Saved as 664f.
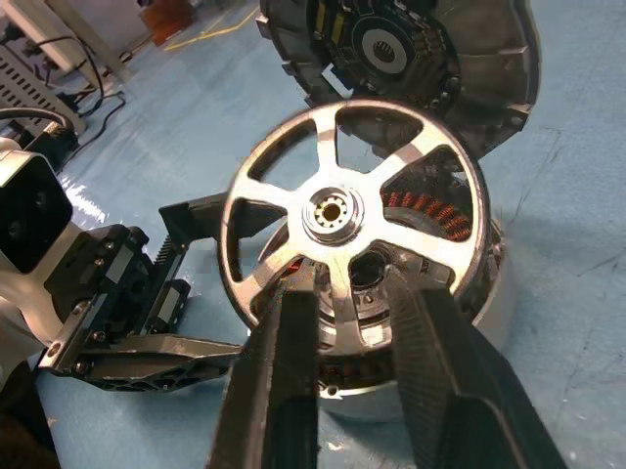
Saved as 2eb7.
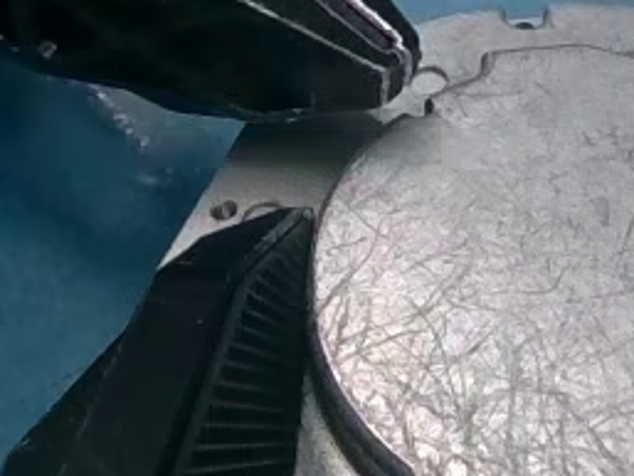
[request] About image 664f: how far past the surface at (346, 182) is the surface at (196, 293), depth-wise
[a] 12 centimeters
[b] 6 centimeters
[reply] a
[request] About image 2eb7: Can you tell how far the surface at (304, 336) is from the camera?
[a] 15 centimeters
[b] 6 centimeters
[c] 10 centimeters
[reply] c
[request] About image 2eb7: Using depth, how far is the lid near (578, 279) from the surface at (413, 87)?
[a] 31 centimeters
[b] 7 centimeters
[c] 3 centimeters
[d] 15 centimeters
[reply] c
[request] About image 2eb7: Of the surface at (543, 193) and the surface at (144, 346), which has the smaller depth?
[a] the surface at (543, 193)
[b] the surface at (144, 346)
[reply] b
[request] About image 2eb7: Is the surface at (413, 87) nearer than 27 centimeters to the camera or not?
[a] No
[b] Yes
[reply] b
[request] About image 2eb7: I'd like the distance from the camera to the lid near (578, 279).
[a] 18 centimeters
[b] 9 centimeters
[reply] b
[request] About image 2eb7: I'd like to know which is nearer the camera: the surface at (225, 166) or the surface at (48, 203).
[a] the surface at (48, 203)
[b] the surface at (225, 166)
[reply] b
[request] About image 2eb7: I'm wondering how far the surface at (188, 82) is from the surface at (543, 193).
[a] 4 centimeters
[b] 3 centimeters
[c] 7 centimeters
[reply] a
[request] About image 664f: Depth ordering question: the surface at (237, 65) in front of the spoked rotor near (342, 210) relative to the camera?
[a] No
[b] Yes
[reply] a
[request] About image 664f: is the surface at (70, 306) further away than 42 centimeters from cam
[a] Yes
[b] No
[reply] b
